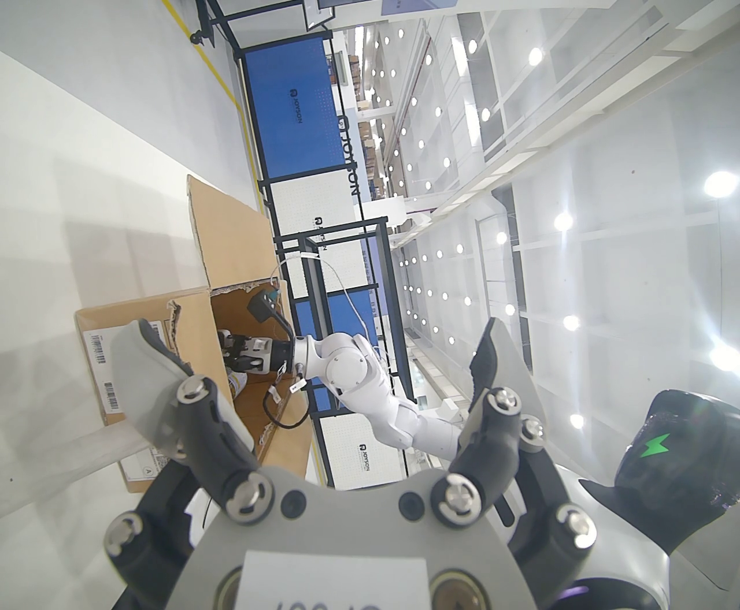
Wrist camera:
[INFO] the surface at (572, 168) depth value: 3.87 m
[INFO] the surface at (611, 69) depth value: 2.76 m
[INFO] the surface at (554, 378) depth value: 4.64 m
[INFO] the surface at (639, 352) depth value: 3.48 m
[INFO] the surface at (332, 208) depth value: 3.29 m
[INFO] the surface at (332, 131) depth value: 3.18 m
